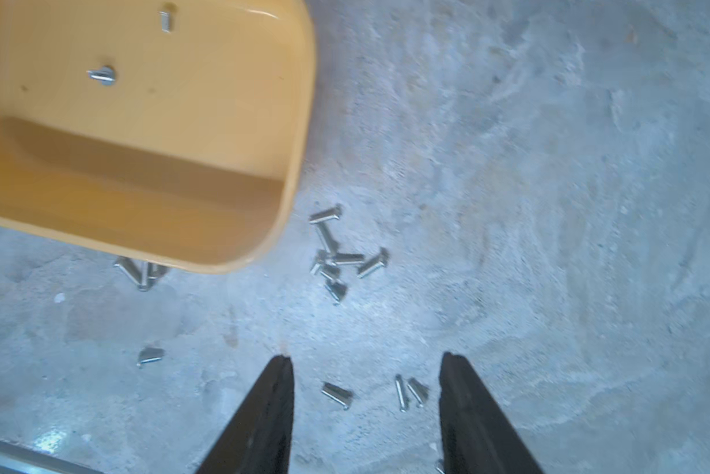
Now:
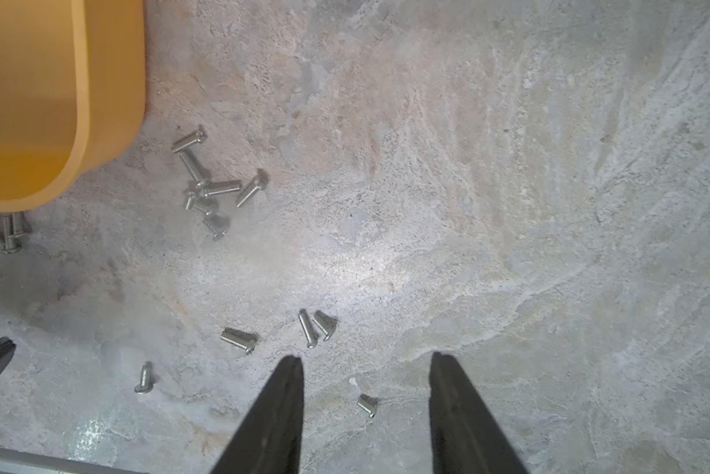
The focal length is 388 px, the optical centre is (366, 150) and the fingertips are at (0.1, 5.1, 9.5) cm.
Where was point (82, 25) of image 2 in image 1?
[303, 131]
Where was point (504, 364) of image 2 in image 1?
[573, 448]
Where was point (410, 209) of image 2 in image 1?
[509, 299]
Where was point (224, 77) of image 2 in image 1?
[365, 167]
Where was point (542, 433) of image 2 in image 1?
out of view
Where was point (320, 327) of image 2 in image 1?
[413, 393]
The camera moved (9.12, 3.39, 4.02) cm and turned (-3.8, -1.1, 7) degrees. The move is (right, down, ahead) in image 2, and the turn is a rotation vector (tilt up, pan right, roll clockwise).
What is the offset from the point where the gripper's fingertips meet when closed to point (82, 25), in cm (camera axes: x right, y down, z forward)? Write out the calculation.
In image 1: (303, 131)
Lens distortion: small
Corrected for the turn = (303, 131) rotated by (3.8, 1.1, -7) degrees = (307, 113)
Shift in x = 307 - 82 = 225 px
Pixels from centre = 307 - 366 = -59 px
Depth = (focal length · move right - pixels from centre · move ahead) / shift = (388 · 9.12 - (-59) · 4.02) / 225 = (3538.56 - (-237.18)) / 225 = 3775.74 / 225 = 16.8 cm
Right of the camera ≈ -12.3 cm
Down from the camera ≈ -5.1 cm
Offset = (right, down, depth) - fingertips = (-12.3, -5.1, 16.8) - (0.1, 5.1, 9.5) = (-12.4, -10.2, 7.3) cm
Between the fingers? no
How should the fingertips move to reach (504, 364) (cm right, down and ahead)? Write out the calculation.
In image 1: (573, 448)
Lens distortion: small
Corrected for the turn = (573, 448) rotated by (3.8, 1.1, -7) degrees = (605, 386)
Shift in x = 605 - 504 = 101 px
Pixels from centre = 605 - 366 = 239 px
Depth = (focal length · move right - pixels from centre · move ahead) / shift = (388 · 9.12 - 239 · 4.02) / 101 = (3538.56 - 960.78) / 101 = 2577.78 / 101 = 25.5 cm
Right of the camera ≈ 9.1 cm
Down from the camera ≈ 13.1 cm
Offset = (right, down, depth) - fingertips = (9.1, 13.1, 25.5) - (0.1, 5.1, 9.5) = (9.0, 8.0, 16.0) cm
Between the fingers? no
